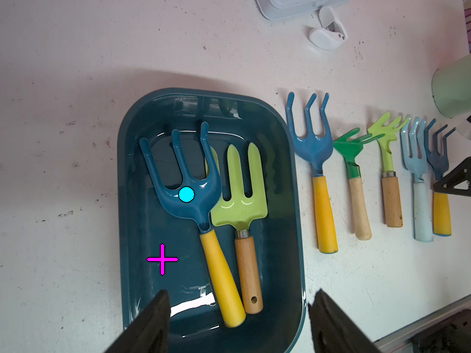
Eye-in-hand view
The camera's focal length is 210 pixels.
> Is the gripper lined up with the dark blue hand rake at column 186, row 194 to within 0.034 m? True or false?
False.
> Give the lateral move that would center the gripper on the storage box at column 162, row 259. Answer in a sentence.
The left/right gap between the gripper fingers and the storage box at column 162, row 259 measures 0.082 m left.
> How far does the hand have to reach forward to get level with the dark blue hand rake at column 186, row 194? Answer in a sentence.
The approach-axis offset between the TCP and the dark blue hand rake at column 186, row 194 is 0.135 m.
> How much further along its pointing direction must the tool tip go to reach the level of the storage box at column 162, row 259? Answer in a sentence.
Moving straight along its axis, the tool tip reaches the level of the storage box at column 162, row 259 after 0.105 m.
